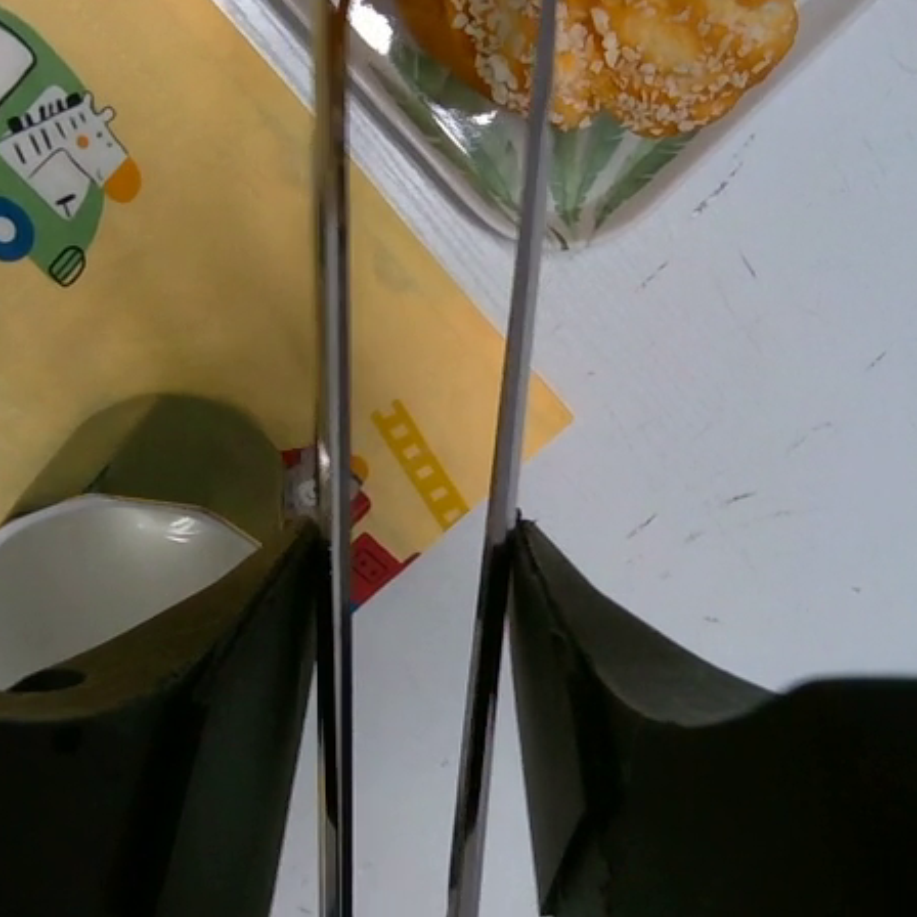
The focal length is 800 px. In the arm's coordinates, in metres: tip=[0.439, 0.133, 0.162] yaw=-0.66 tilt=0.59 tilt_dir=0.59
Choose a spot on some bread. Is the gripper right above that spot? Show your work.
Bread: pixel (674, 27)
Going straight down, the gripper lands at: (347, 360)
Gap right in the image ≈ 0.072 m
Gap up in the image ≈ 0.096 m
Image right, in the arm's axes = (cos(yaw), sin(yaw)) = (cos(-0.66), sin(-0.66)) = (0.790, -0.613)
Image up, in the arm's axes = (-sin(yaw), cos(yaw)) = (0.613, 0.790)
Move = gap right × image right + gap up × image up = 0.072 × (0.790, -0.613) + 0.096 × (0.613, 0.790) = (0.116, 0.032) m
Goal = tip + move = (0.439, 0.133) + (0.116, 0.032) = (0.555, 0.165) m
Distance to move = √(0.116² + 0.032²) = 0.120 m
Lined up (within 0.02 m)? 0.120 ≥ 0.02, so no
